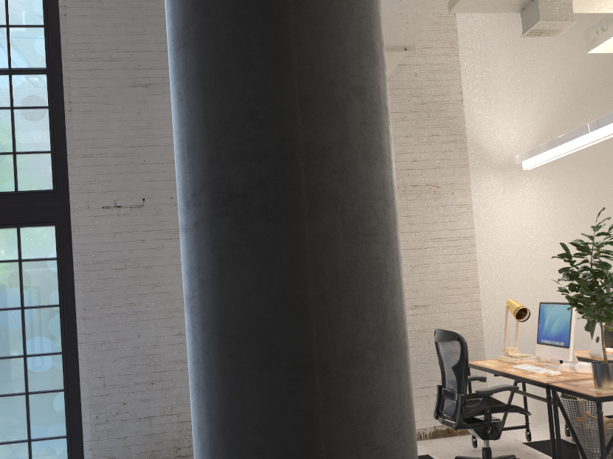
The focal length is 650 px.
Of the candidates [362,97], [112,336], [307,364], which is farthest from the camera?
[112,336]

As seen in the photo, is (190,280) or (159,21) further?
(159,21)

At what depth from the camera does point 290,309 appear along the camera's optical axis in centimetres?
132

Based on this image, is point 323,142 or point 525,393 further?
point 525,393

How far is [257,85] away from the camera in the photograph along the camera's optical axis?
137 centimetres

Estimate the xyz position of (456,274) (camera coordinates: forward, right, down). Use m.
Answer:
(6.09, 1.41, 0.43)

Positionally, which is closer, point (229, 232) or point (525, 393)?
point (229, 232)

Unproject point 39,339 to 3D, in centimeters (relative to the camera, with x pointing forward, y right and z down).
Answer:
(581, -236, 97)

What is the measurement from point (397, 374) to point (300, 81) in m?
0.66

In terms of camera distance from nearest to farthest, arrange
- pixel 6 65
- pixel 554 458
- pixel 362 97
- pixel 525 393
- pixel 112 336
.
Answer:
pixel 362 97, pixel 554 458, pixel 525 393, pixel 112 336, pixel 6 65

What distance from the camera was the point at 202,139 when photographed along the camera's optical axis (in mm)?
1416

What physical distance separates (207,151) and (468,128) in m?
5.22

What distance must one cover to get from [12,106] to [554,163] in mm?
5069

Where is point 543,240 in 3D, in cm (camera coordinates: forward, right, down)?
(625, 229, 11)

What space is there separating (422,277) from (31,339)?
3550mm

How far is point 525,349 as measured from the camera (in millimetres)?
6113

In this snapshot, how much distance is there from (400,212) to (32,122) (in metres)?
3.43

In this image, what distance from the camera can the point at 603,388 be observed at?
12.4ft

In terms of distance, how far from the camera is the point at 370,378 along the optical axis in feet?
4.44

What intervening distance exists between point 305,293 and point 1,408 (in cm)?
532

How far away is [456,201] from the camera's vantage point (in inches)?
243

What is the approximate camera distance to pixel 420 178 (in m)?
6.13

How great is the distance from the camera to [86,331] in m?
5.57
